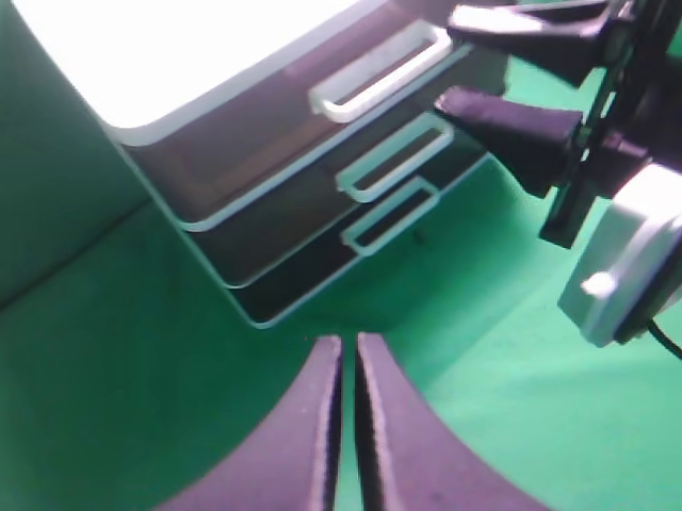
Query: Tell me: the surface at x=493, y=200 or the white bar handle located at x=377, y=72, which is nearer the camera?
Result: It's the white bar handle located at x=377, y=72.
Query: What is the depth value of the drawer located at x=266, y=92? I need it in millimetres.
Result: Somewhere near 335 millimetres.
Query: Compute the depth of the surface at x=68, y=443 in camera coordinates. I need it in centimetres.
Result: It's 50.0 centimetres away.
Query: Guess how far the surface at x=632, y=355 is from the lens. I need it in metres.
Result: 0.473 metres or so.
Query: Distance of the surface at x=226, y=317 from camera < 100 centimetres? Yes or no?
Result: yes
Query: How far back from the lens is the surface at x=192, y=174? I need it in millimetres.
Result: It's 343 millimetres away.
